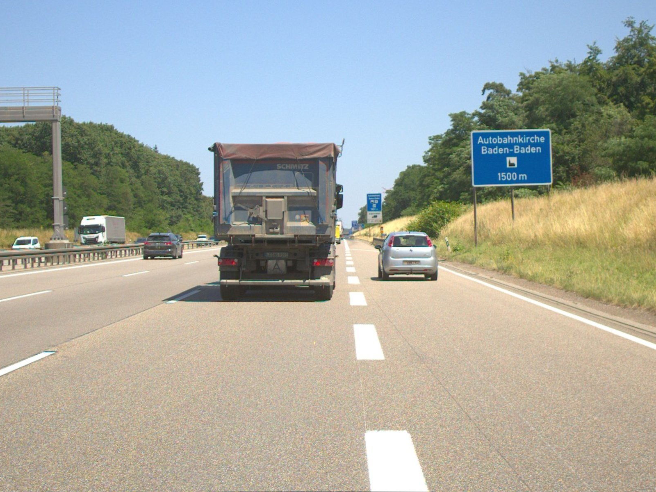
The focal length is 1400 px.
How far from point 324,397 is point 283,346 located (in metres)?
5.96

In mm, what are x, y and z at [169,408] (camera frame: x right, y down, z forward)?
(-1352, 1375, 11990)

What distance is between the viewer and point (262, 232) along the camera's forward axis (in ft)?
92.1

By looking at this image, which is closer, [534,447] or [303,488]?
[303,488]

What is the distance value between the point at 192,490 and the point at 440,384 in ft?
20.5

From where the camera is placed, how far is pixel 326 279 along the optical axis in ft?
94.4

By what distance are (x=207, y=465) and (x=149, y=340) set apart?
411 inches

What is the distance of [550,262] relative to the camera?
154 ft

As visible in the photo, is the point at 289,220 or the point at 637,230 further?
the point at 637,230

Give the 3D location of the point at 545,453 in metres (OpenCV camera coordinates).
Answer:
(1.49, 1.41, 9.66)

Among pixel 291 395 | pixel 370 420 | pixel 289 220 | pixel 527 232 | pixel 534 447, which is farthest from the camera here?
pixel 527 232

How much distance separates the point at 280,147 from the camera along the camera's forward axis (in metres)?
28.0

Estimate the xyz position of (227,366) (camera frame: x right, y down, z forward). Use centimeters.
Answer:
(-113, 134, 1582)

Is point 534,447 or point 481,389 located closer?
point 534,447

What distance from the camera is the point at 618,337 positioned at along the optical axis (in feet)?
66.3

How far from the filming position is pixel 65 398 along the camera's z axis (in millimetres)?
12671

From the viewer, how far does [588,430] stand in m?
10.9

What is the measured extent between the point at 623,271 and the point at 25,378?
21490 millimetres

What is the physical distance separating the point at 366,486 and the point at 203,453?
1715 millimetres

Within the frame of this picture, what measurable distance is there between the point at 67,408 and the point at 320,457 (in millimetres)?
3535

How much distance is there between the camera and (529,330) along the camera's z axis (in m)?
21.6

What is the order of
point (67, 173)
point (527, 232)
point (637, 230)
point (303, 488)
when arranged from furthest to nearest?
point (67, 173) > point (527, 232) > point (637, 230) > point (303, 488)

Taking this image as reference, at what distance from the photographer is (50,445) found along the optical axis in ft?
32.6
